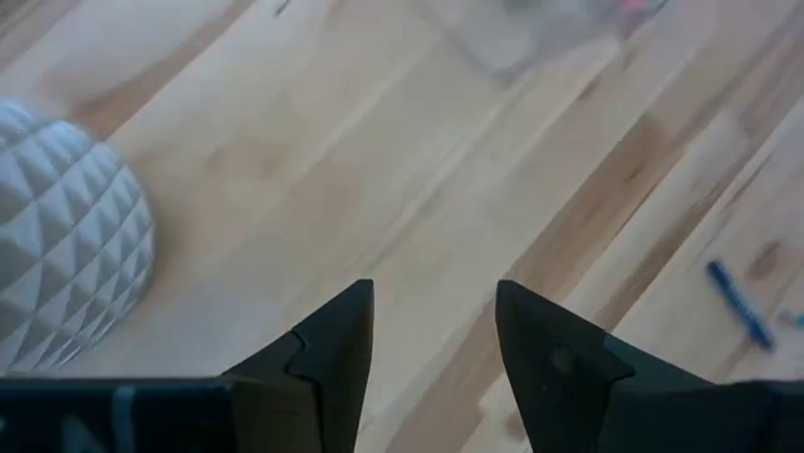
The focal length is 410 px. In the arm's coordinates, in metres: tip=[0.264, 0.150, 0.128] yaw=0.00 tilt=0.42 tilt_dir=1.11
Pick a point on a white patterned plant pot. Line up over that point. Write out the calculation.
White patterned plant pot: pixel (57, 252)
Going straight down, the gripper lands at: (377, 266)
Offset right in the picture ≈ -0.118 m
Offset up in the picture ≈ 0.012 m
Picture right, in the arm's axes = (cos(yaw), sin(yaw)) = (cos(0.00), sin(0.00)) = (1.000, 0.000)
Picture up, in the arm's axes = (-sin(yaw), cos(yaw)) = (0.000, 1.000)
Move = offset right · picture right + offset up · picture up = -0.118 · (1.000, 0.000) + 0.012 · (0.000, 1.000) = (-0.118, 0.012) m
New position = tip + move = (0.264, 0.150) + (-0.118, 0.012) = (0.146, 0.162) m
Distance to move = √((-0.118)² + 0.012²) = 0.119 m
Lined up before moving (within 0.02 m)? 0.119 ≥ 0.02, so no
